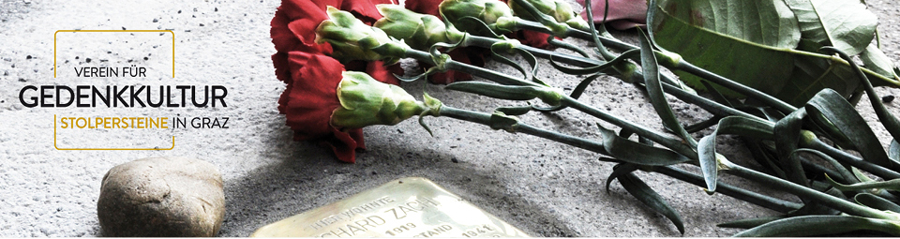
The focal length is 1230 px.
**Question:** Report the depth value at the flower stem at (x=601, y=150).
**Answer:** 0.537 m

**Question:** Depth estimate for the point at (x=321, y=90), please.
**Answer:** 0.538 m

**Question:** Range to the red carnation at (x=317, y=104)?
**Answer:** 0.542 m

